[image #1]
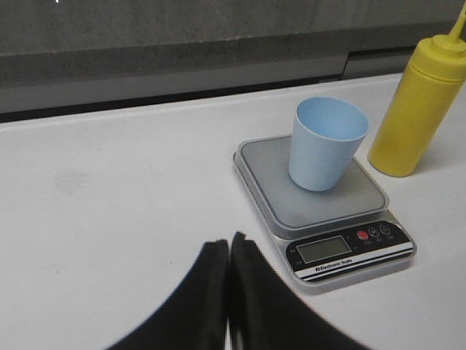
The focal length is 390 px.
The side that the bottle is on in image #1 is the right.
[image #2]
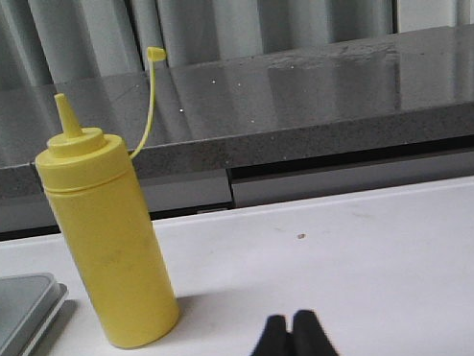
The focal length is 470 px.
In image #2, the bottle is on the left.
